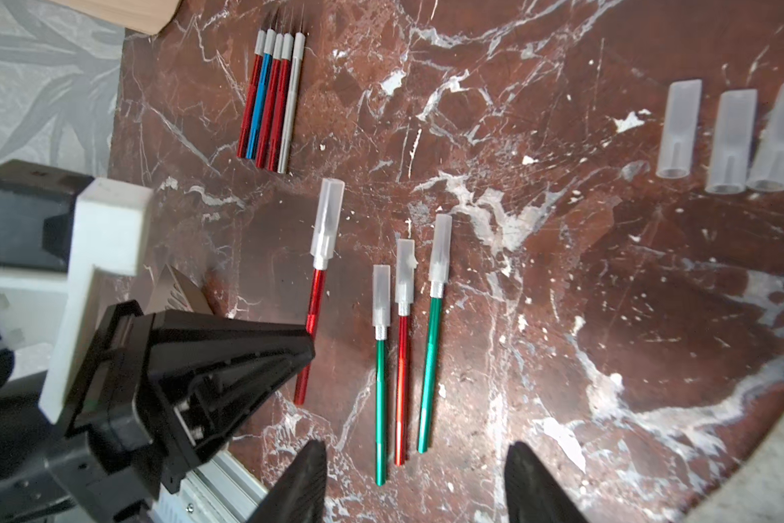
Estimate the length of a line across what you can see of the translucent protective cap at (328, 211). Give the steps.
Physical size ≈ 4.7 cm
Edges: (318, 268), (334, 179)
Size in the image = √((334 − 318)² + (268 − 179)²) = 90 px
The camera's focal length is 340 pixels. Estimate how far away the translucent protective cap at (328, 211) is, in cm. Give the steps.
Depth = focal length × physical size ÷ size in the image = 340 × 4.7 ÷ 90 = 17.8 cm
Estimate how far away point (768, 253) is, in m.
0.143
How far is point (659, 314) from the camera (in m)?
0.162
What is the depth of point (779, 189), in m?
0.138
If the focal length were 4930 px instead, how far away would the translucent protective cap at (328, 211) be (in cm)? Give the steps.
Depth = focal length × physical size ÷ size in the image = 4930 × 4.7 ÷ 90 = 257.5 cm
